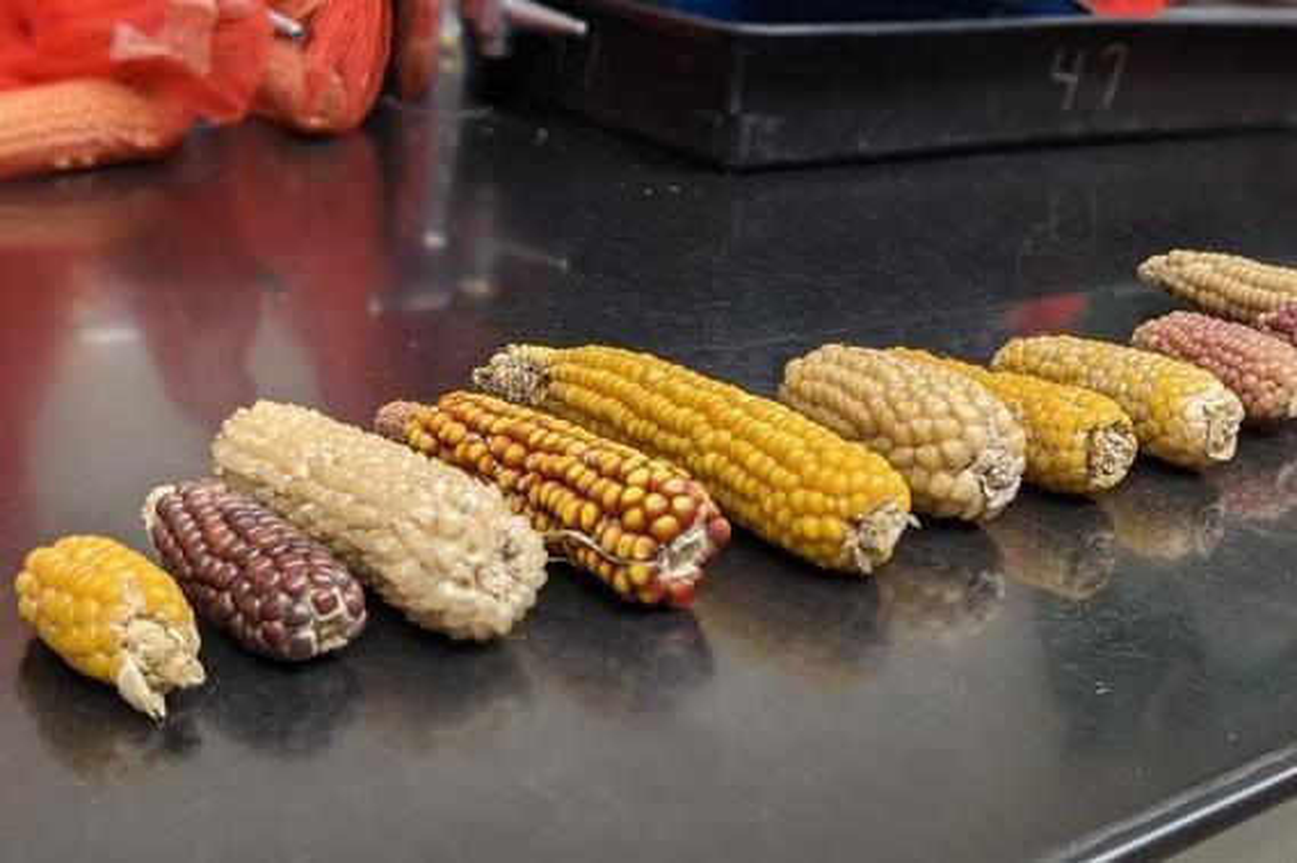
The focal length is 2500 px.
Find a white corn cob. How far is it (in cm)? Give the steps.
Position in the image: (391, 517)
Edges: (227, 421), (533, 601)
Size in the image = sqrt((533 - 227)^2 + (601 - 421)^2) = 355 px
Actual size: about 9.9 cm
Depth = focal length * actual size / size in the image = 2500 * 9.9 / 355 = 69.7 cm
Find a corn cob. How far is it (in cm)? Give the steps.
Position in the image: (720, 446)
Edges: (505, 350), (903, 528)
Size in the image = sqrt((903 - 505)^2 + (528 - 350)^2) = 436 px
Actual size: about 13.2 cm
Depth = focal length * actual size / size in the image = 2500 * 13.2 / 436 = 75.7 cm
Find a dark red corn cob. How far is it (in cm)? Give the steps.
Position in the image: (254, 571)
Edges: (149, 496), (350, 640)
Size in the image = sqrt((350 - 149)^2 + (640 - 496)^2) = 247 px
Actual size: about 6.7 cm
Depth = focal length * actual size / size in the image = 2500 * 6.7 / 247 = 67.8 cm
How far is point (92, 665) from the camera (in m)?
0.649
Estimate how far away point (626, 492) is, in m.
0.716
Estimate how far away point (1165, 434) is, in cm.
84.4
